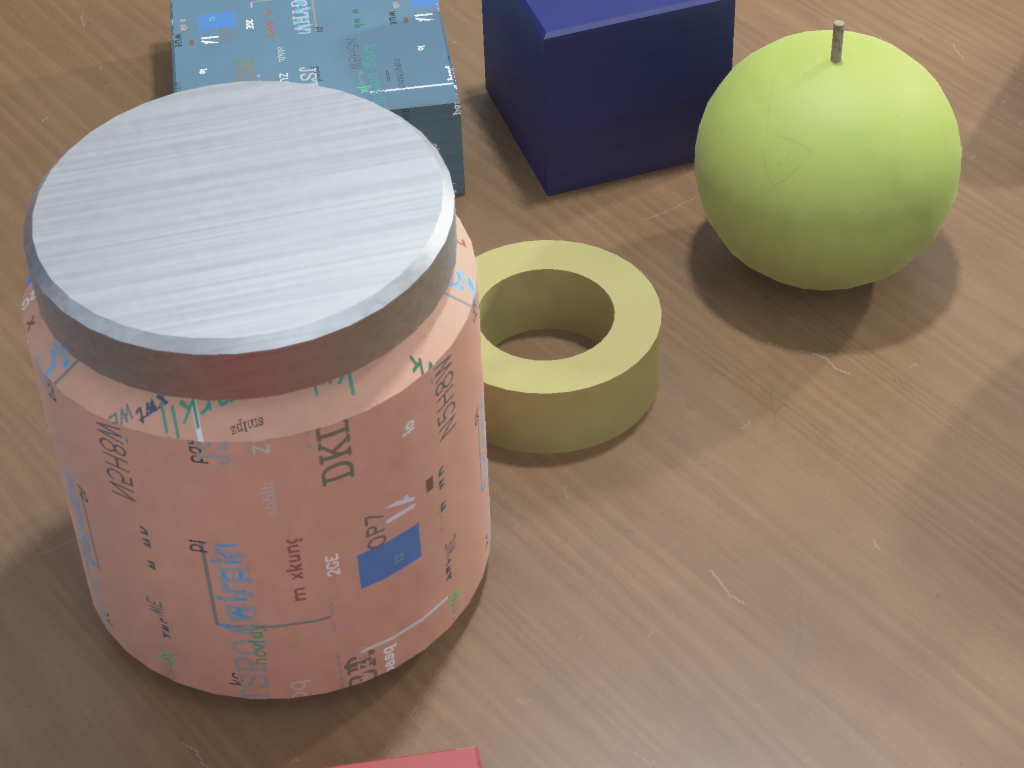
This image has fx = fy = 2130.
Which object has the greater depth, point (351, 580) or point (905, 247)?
point (905, 247)

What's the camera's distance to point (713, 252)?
53.8 centimetres

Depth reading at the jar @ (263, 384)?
37.7 centimetres

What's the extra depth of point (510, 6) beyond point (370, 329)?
16.4 centimetres

